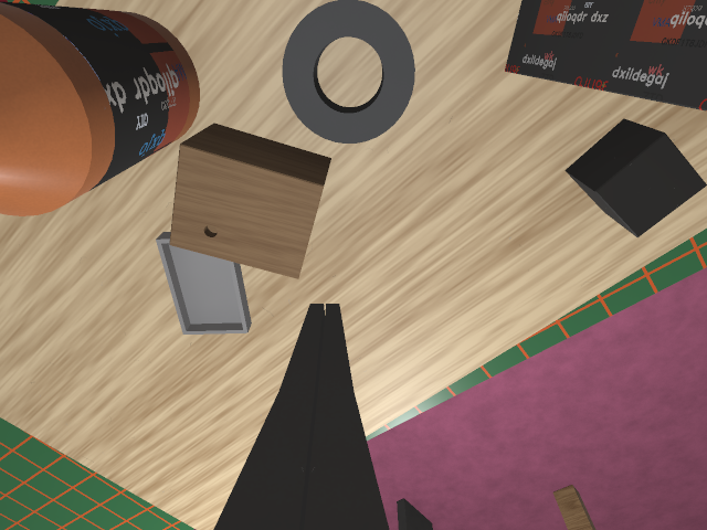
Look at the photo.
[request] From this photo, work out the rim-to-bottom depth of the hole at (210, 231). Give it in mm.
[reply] 5 mm.
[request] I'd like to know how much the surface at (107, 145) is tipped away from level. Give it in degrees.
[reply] 90°.
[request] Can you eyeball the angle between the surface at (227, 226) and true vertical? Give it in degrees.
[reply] 90°.
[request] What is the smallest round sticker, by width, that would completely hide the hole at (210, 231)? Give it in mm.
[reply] 6 mm.
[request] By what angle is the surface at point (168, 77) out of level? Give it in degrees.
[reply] 90°.
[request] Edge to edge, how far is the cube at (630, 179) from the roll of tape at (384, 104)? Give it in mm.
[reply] 95 mm.
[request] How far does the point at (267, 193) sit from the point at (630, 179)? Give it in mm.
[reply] 165 mm.
